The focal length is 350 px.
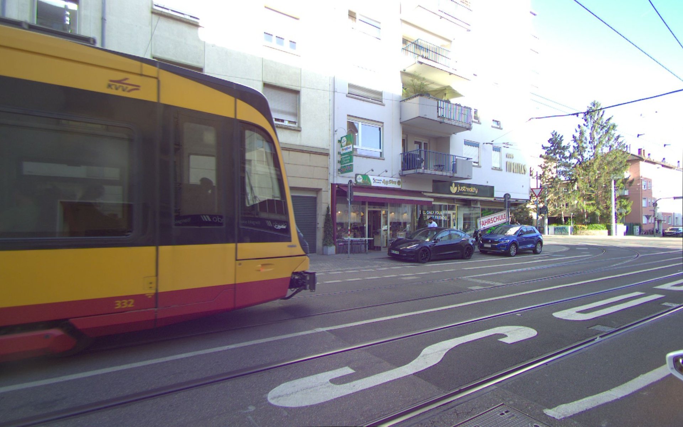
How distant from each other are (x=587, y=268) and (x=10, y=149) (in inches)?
532

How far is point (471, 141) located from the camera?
22.8m

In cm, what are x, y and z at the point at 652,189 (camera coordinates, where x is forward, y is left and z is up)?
(6137, -5410, 449)

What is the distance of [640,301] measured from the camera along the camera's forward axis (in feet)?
21.5

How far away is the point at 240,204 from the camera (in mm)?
4668

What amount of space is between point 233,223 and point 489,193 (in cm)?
2258

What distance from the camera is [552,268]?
36.2ft

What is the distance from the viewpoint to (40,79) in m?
3.46

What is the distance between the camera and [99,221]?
3772 millimetres

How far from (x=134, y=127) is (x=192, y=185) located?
2.72 ft

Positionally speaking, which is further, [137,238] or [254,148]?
[254,148]

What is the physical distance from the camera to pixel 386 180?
18.6 metres

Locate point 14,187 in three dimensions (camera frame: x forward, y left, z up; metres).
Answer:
(3.27, 3.07, 0.26)

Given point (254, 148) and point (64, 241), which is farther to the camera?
point (254, 148)

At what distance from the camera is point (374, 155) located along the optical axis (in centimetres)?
1814

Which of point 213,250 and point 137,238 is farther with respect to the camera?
point 213,250

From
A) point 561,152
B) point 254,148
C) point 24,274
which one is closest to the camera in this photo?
point 24,274

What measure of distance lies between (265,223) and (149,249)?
1.43m

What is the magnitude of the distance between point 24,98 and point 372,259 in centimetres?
1191

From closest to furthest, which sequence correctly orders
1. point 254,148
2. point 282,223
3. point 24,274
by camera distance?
point 24,274 < point 254,148 < point 282,223

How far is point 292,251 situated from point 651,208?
7830 centimetres

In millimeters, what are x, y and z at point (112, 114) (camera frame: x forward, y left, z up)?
(3787, 2501, 1060)

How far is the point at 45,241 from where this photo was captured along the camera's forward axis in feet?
11.2
